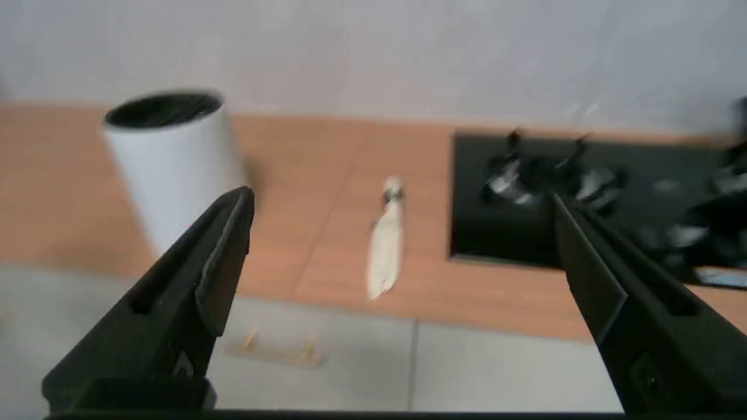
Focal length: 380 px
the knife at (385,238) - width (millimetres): 44
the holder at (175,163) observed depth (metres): 0.45
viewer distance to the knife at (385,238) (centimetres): 51
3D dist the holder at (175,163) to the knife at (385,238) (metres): 0.27
